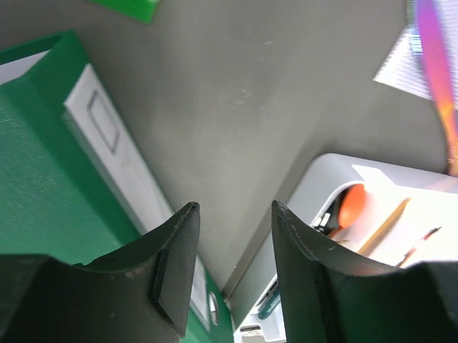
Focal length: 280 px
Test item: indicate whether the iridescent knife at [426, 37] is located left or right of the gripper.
Right.

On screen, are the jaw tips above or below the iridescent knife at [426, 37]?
Below.

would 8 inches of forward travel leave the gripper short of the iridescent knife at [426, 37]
No.

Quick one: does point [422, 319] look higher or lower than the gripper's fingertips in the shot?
Lower.

